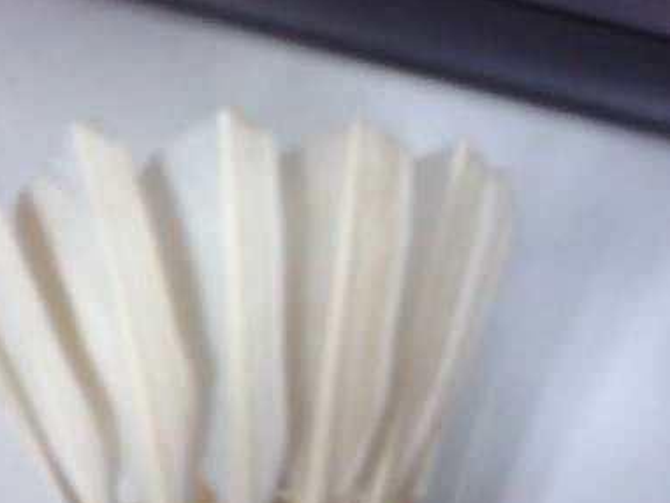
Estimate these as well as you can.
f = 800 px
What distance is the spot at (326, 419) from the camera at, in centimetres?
I'd say 7.9 cm.

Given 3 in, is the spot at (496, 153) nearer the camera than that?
no

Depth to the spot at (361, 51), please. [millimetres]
123 mm.

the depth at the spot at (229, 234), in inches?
That's 3.1 in.

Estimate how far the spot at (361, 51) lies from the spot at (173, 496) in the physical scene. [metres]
Close to 0.074 m.

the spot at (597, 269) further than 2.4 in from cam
yes

